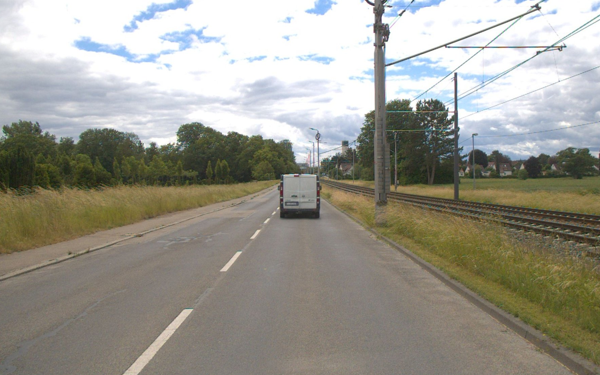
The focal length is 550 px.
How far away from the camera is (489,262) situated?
345 inches

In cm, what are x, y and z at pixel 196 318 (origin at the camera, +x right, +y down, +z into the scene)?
(-124, 150, 659)

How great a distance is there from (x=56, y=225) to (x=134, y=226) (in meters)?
5.61

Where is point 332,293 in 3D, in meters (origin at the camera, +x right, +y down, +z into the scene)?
(0.48, 1.47, 7.97)

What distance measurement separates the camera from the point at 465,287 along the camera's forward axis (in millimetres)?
7823

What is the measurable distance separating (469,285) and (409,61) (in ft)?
40.5

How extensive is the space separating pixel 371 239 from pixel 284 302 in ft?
29.7

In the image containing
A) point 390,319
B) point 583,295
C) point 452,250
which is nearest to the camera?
point 583,295

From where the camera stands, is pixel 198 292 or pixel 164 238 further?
pixel 164 238

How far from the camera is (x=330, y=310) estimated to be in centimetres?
686

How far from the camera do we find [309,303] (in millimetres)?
7249

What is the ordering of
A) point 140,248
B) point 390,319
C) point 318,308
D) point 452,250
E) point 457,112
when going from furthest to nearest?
point 457,112, point 140,248, point 452,250, point 318,308, point 390,319

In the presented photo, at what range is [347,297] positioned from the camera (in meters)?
7.69

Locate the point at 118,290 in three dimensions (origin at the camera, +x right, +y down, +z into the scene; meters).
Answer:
(-2.80, 1.51, 8.51)

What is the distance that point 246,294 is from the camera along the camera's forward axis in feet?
25.8

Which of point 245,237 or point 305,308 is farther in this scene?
point 245,237

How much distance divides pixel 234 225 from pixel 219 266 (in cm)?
1119

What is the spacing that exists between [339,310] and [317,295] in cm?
98

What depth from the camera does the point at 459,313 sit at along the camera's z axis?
263 inches

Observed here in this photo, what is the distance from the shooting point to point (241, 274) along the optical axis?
965 cm

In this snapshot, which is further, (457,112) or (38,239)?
(457,112)

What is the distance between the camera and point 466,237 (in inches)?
357

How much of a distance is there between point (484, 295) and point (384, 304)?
132cm
